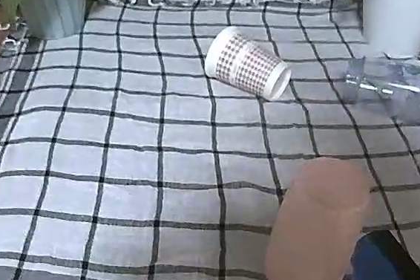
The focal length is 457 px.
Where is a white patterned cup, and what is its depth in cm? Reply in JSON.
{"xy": [247, 62], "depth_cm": 55.0}
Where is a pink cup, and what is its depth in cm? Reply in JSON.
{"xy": [315, 229], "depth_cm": 29.8}
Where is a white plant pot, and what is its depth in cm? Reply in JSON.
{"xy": [402, 13], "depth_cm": 61.2}
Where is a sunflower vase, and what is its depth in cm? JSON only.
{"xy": [52, 1], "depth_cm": 67.0}
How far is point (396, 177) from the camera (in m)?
0.448
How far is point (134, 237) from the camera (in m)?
0.400
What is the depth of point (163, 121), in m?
0.537
